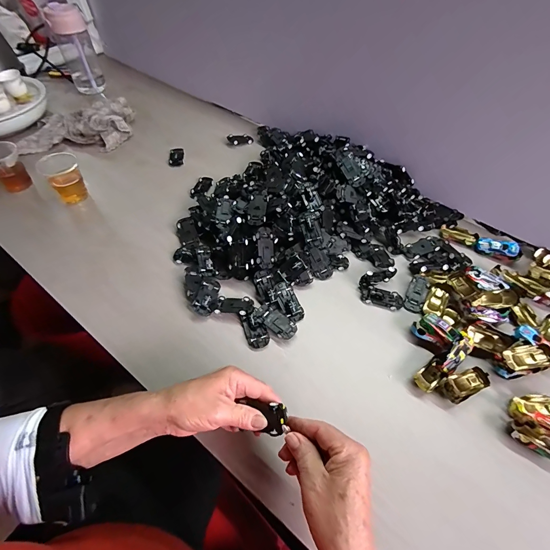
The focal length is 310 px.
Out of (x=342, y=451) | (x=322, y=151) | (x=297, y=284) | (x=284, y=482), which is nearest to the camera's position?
(x=342, y=451)

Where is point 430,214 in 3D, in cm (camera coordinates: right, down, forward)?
(29.9, -11.6, 59.3)

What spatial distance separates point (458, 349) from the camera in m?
0.412

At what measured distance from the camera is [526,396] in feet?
1.333

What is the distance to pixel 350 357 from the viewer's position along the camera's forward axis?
0.444m

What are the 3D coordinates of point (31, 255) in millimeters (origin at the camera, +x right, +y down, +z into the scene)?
(-430, -34, 546)

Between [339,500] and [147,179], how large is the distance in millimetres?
651

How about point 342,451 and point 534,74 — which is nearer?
point 342,451

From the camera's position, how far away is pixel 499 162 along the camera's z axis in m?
0.938

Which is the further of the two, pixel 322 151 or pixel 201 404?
pixel 322 151

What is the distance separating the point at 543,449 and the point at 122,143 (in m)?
0.908

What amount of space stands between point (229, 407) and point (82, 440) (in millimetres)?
145

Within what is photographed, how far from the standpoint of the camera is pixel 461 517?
339 mm

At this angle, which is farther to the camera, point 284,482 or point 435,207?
point 435,207

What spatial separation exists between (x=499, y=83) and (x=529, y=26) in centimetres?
12.8

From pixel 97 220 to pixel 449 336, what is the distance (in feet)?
2.092

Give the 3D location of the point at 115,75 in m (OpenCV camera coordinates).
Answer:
(-0.474, -0.590, 0.916)

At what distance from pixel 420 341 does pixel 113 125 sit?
2.491 feet

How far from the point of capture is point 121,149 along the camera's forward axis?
0.712 meters

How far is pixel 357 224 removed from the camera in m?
0.542

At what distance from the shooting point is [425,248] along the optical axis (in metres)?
0.541

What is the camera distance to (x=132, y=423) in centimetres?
30.7

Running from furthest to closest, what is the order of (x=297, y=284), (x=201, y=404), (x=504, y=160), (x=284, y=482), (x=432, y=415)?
(x=504, y=160)
(x=297, y=284)
(x=432, y=415)
(x=284, y=482)
(x=201, y=404)
